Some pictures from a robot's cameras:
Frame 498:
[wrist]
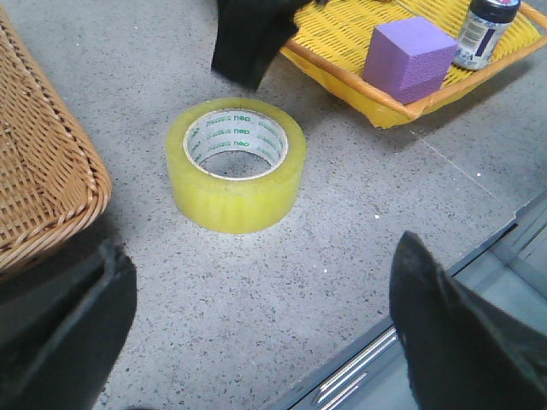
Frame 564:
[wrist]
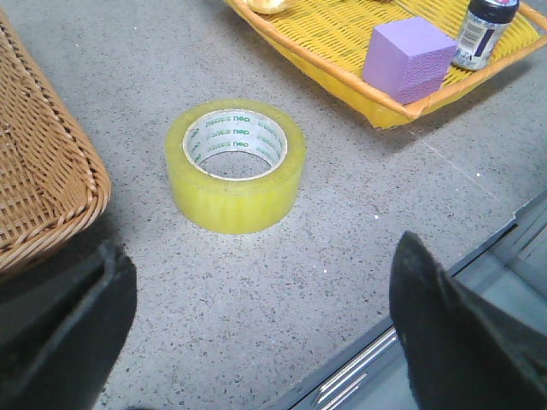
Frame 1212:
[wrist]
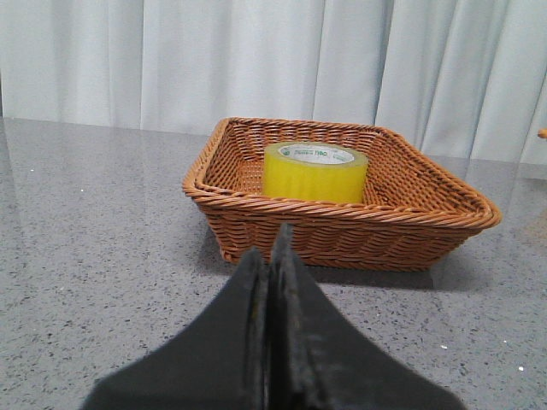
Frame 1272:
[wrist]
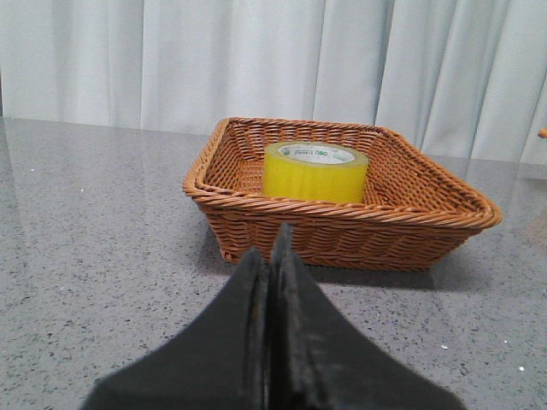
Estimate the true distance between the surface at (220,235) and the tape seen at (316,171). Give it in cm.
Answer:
12.3 centimeters or so.
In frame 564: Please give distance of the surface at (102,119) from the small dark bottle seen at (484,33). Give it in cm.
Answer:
approx 40.7 centimeters
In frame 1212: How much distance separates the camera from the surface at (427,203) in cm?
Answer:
Close to 40.3 centimeters.
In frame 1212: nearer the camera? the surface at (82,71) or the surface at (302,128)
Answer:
The surface at (302,128) is closer to the camera.
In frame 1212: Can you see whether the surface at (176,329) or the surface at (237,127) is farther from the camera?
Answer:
The surface at (237,127) is deeper.
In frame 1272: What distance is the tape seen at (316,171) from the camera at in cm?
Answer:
Roughly 39.9 centimeters.
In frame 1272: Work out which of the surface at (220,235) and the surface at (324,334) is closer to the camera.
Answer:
The nearer one is the surface at (324,334).
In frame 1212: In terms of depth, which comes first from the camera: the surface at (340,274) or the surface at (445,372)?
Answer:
Should be the surface at (445,372).
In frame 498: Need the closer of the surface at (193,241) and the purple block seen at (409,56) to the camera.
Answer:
Going with the surface at (193,241).
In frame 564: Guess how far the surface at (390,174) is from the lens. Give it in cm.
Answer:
Around 38.5 centimeters.
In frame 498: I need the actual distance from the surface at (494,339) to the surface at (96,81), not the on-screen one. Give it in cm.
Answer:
I'd say 45.1 centimeters.
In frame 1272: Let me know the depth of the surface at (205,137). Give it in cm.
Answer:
That's 77.8 centimeters.
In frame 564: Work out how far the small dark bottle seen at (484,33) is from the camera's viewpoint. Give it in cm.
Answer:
It's about 45.5 centimeters away.
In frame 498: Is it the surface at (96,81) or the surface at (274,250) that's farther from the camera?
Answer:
I'd go with the surface at (96,81).
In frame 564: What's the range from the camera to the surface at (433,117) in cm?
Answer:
About 44.3 centimeters from the camera.
